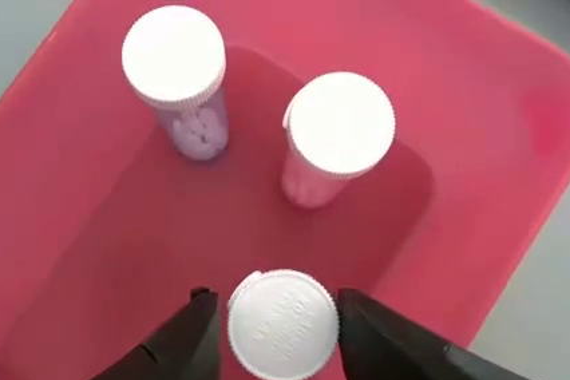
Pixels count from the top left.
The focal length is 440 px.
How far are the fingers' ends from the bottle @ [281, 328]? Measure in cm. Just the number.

0.4

